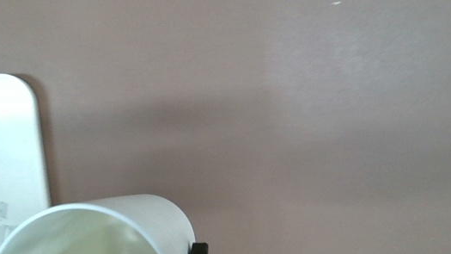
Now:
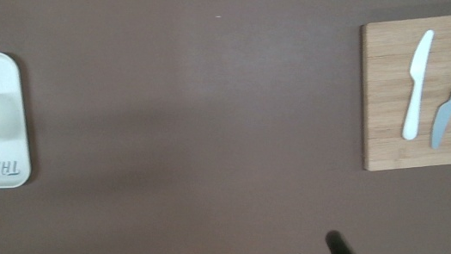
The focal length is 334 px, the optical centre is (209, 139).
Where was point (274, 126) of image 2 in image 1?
[430, 178]
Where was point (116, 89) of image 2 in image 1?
[173, 122]
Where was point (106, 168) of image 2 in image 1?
hidden
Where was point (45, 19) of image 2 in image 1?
[71, 22]
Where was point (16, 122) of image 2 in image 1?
[34, 172]
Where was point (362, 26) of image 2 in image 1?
out of view
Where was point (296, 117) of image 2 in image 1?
out of view
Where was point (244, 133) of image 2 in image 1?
[377, 189]
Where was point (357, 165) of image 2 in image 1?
out of view
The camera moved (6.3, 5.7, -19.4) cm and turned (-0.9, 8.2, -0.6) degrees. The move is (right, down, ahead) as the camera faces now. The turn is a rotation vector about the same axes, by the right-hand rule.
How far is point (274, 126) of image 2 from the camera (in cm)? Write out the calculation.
Same point in image 1: (430, 178)
Lens distortion: small
Without the rotation = (430, 178) rotated by (0.9, -8.2, 0.6) degrees = (366, 172)
Disparity in x = 366 - 274 = 92 px
Pixels from centre = 366 - 209 = 157 px
Depth = (focal length * move right - pixels from centre * move ahead) / disparity = (334 * 6.3 - 157 * (-19.4)) / 92 = (2104.2 - (-3045.8)) / 92 = 5150 / 92 = 56.0 cm
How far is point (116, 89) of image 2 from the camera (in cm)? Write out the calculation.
Same point in image 1: (173, 122)
Lens distortion: small
Without the rotation = (173, 122) rotated by (0.9, -8.2, 0.6) degrees = (124, 116)
Disparity in y = 116 - 89 = 27 px
Pixels from centre = 116 - 139 = -23 px
Depth = (focal length * move down - pixels from centre * move ahead) / disparity = (334 * 5.7 - (-23) * (-19.4)) / 27 = (1903.8 - 446.2) / 27 = 1457.6 / 27 = 54.0 cm
